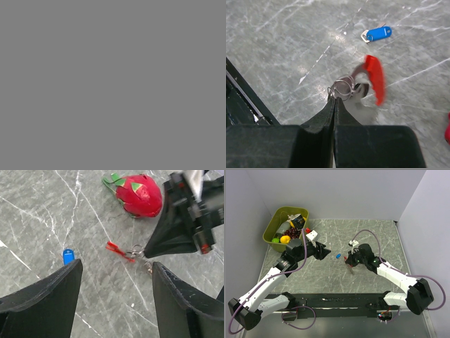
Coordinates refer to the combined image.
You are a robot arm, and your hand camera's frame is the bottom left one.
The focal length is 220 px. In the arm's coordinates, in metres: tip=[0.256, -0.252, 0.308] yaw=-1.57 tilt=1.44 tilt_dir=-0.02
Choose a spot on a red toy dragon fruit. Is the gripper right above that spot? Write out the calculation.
Red toy dragon fruit: at (138, 195)
Going straight down, the gripper lands at: (90, 331)
Offset right in the picture: about 0.070 m
Offset up in the picture: about 0.262 m
Picture right, in the arm's axes = (cos(yaw), sin(yaw)) = (cos(-1.57), sin(-1.57)) = (0.001, -1.000)
Picture up, in the arm's axes = (-sin(yaw), cos(yaw)) = (1.000, 0.001)
Move = offset right * picture right + offset up * picture up = 0.070 * (0.001, -1.000) + 0.262 * (1.000, 0.001) = (0.262, -0.070) m
Target = tip + move = (0.256, -0.252) + (0.262, -0.070) = (0.518, -0.322) m
Length of the move = sqrt(0.262^2 + (-0.070)^2) = 0.271 m
Lined up (within 0.02 m)? 0.271 >= 0.02, so no
